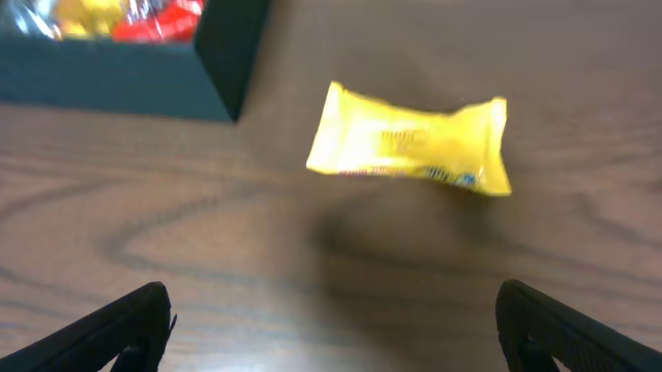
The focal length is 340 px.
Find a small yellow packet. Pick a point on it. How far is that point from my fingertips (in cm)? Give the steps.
Where the fingertips would meet: pixel (327, 307), depth ≈ 9.5 cm
Small yellow packet: pixel (380, 138), depth ≈ 21.7 cm
Forward = object depth − fingertip depth = 21.7 − 9.5 = 12.2 cm
Right of the fingertips ≈ 3.4 cm
Down from the fingertips ≈ -6.4 cm
Straight-line distance = √(forward² + right² + down²) = √(12.2² + 3.4² + (-6.4)²) = 14.2 cm
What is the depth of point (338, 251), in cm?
21.3
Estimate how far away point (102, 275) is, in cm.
21.1
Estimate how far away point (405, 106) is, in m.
0.252
